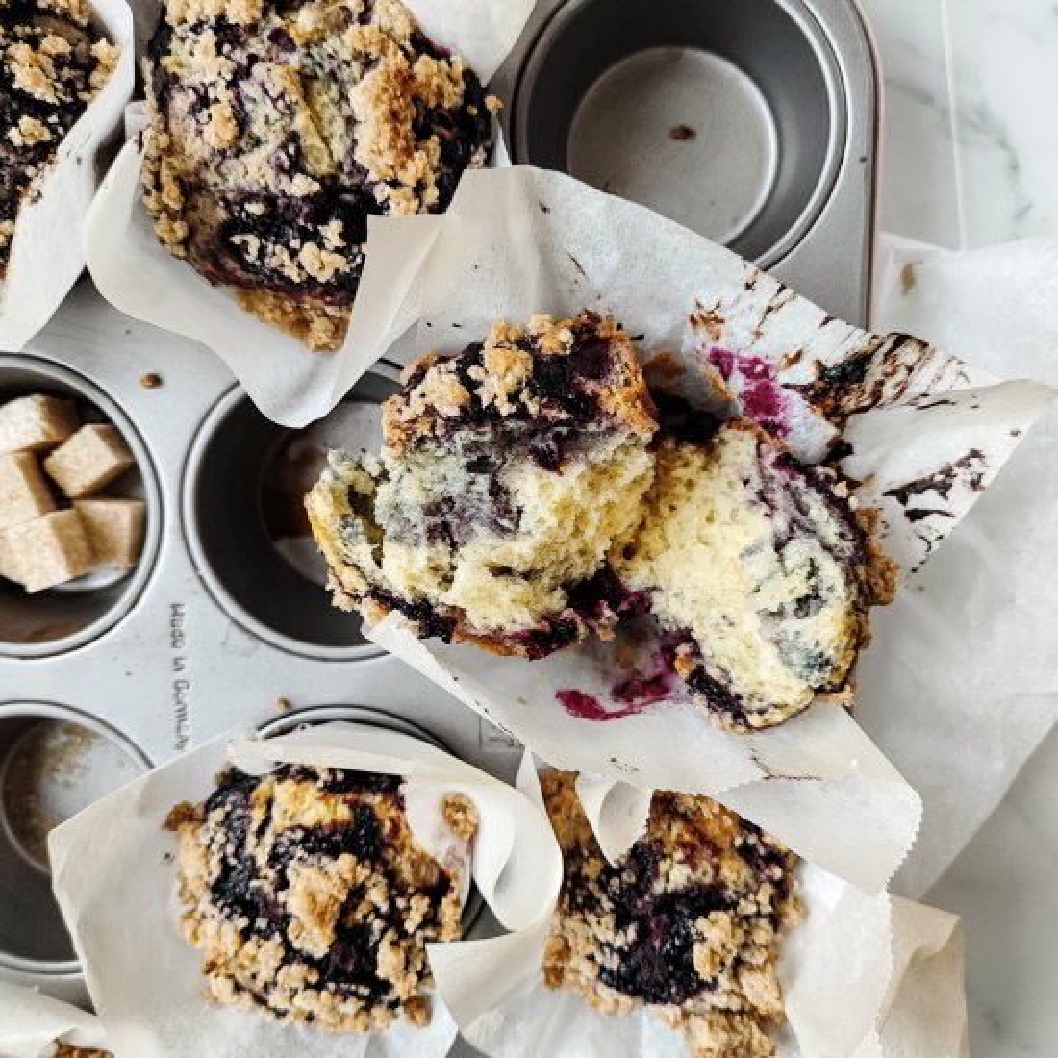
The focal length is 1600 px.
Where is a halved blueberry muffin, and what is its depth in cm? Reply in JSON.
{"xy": [497, 487], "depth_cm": 30.4}
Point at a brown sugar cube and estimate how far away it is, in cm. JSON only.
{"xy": [89, 460], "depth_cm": 37.1}
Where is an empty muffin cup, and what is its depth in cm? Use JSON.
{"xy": [272, 516], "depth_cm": 39.5}
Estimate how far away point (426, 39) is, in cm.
33.0
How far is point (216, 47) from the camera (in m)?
0.321
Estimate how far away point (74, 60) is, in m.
0.330
